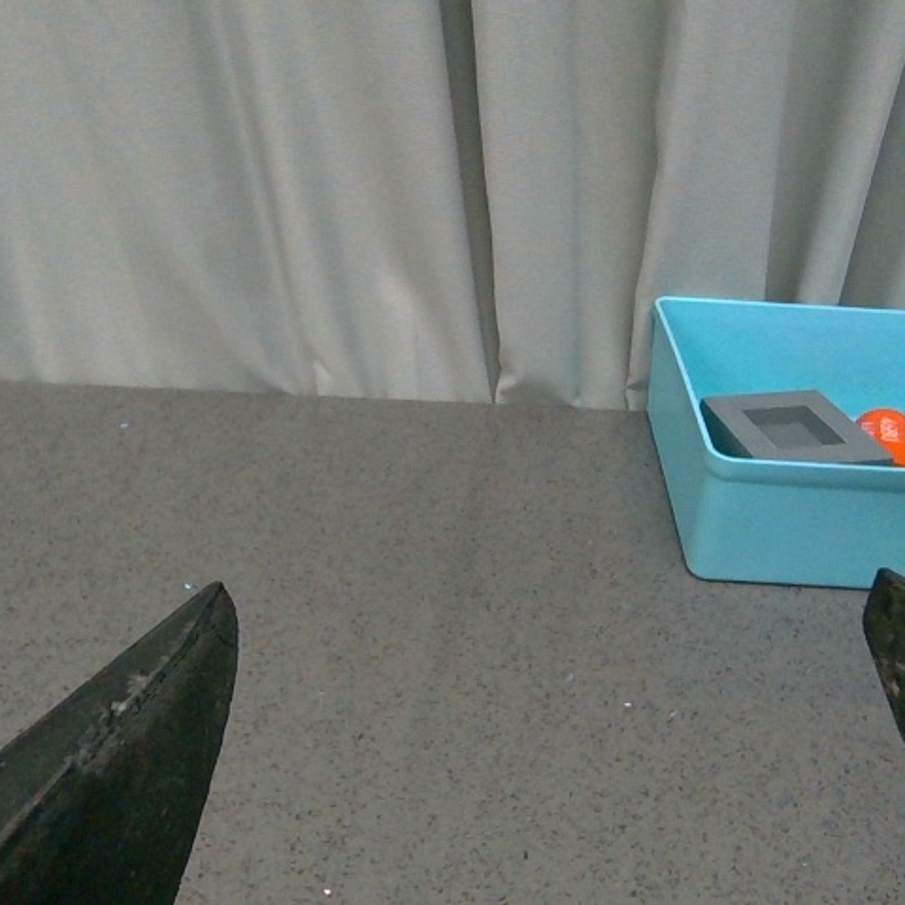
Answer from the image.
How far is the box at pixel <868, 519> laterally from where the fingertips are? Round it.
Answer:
0.23 m to the right
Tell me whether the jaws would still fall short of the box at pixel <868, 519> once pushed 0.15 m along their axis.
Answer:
yes
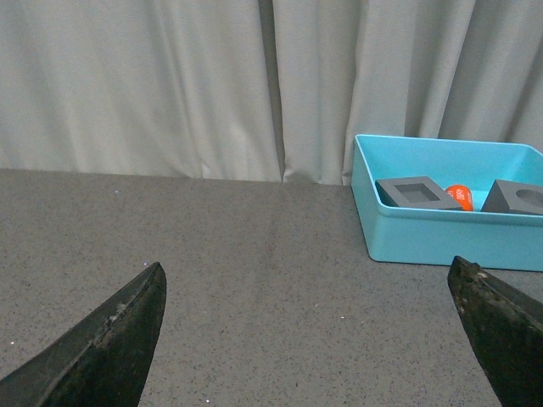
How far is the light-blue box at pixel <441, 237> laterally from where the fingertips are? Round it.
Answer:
0.22 m to the right
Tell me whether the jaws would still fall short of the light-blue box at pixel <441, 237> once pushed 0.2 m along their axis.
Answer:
yes
